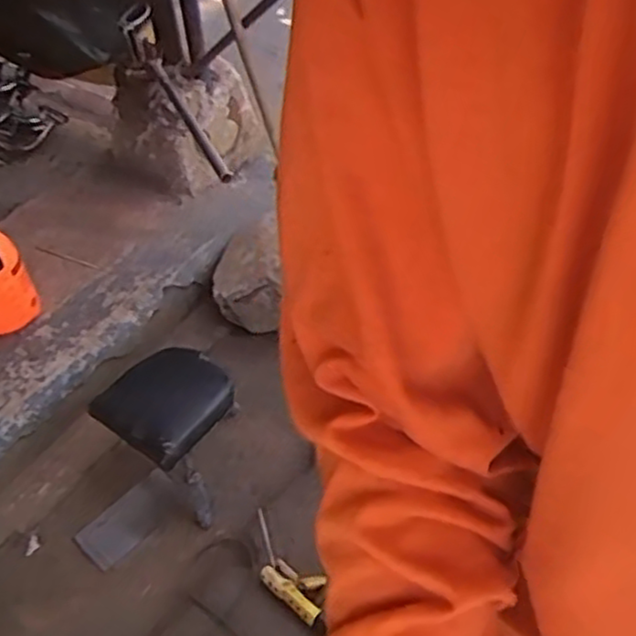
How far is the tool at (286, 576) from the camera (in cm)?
118.6
